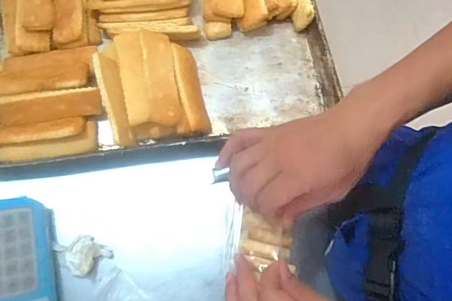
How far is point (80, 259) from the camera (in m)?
0.561
